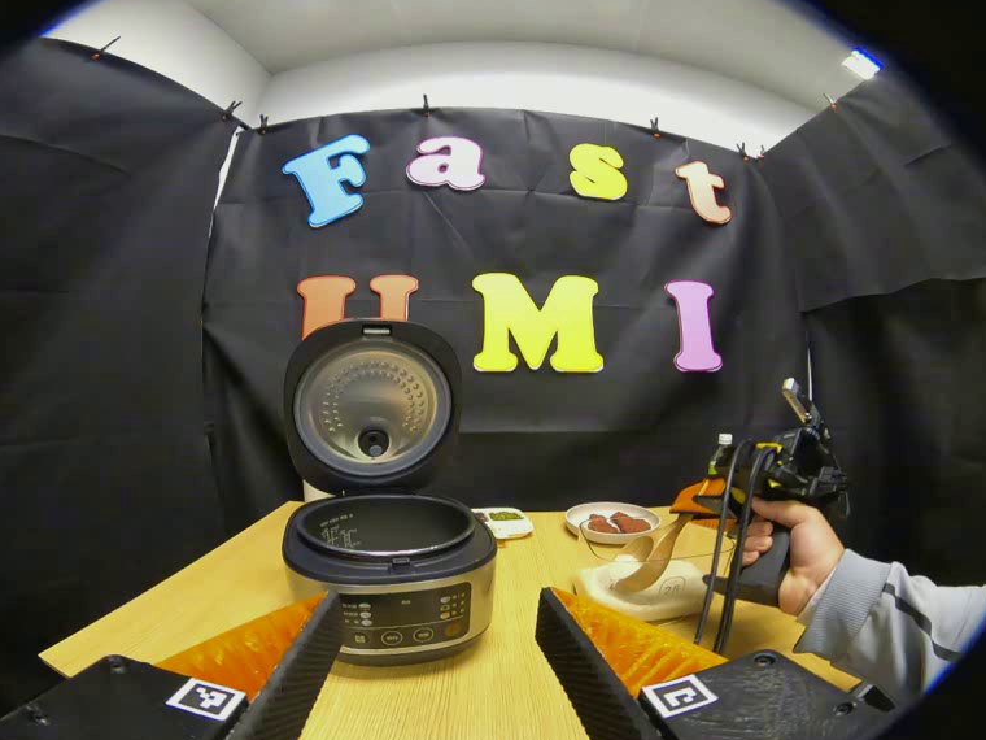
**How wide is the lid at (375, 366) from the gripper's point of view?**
Approx. 8.4 inches.

